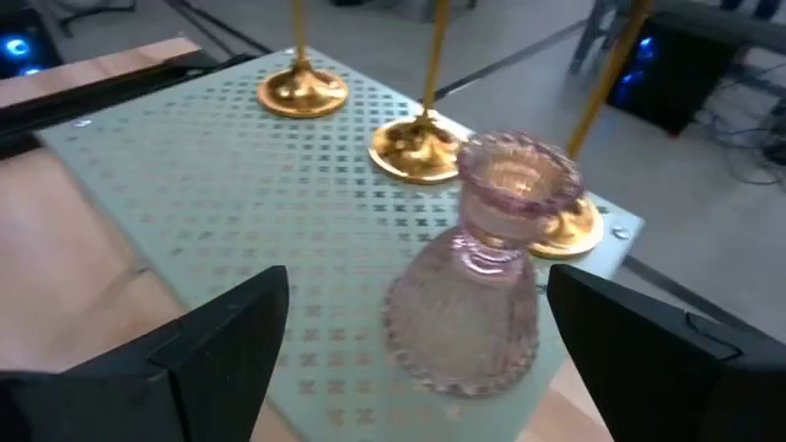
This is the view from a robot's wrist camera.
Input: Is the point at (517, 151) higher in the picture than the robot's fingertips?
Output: yes
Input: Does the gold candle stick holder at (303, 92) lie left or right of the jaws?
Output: left
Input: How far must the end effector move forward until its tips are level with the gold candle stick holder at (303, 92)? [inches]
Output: 8.3
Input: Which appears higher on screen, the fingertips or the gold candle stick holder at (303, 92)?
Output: the gold candle stick holder at (303, 92)
